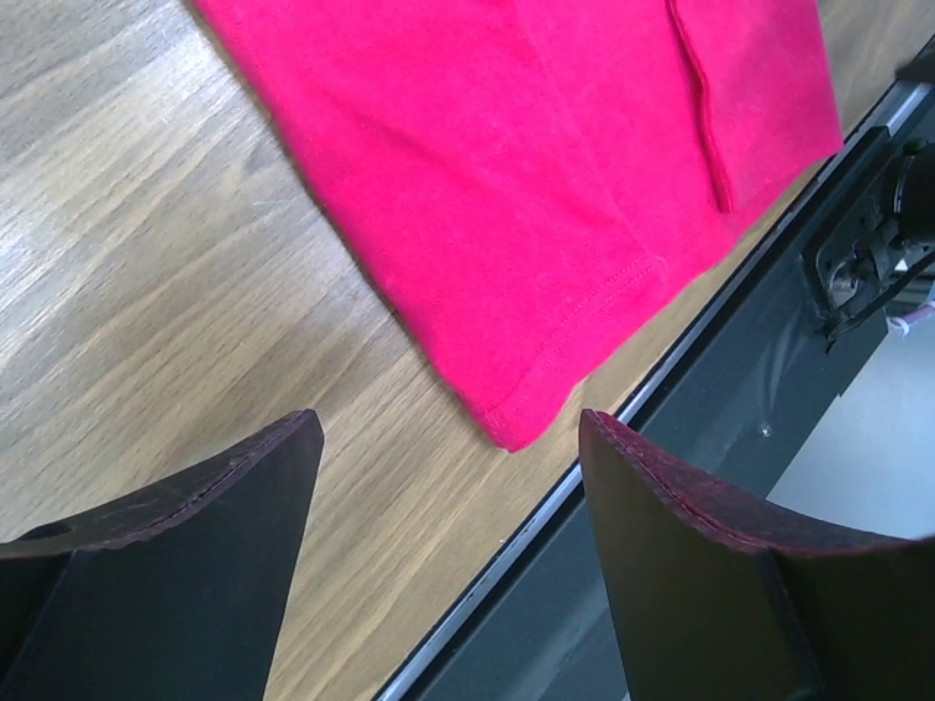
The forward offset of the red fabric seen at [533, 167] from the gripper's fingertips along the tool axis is 11.5 centimeters.
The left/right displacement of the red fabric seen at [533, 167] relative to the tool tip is 3.0 centimeters to the right.
